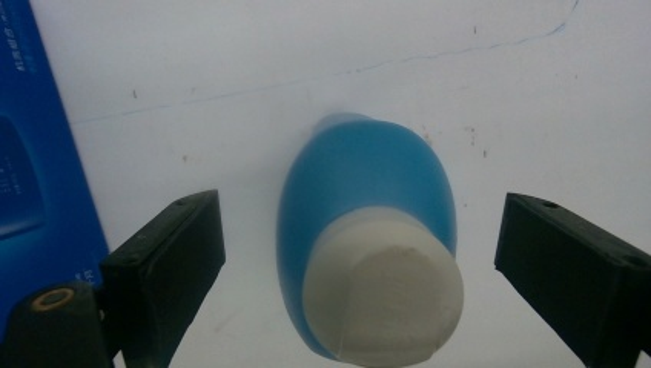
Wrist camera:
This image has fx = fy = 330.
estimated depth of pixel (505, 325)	11.5 inches
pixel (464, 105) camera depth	10.4 inches
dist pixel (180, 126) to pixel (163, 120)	0.5 inches
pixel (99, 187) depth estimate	10.2 inches
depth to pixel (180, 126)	10.2 inches
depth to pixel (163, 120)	10.2 inches
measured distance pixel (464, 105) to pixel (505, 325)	7.7 inches
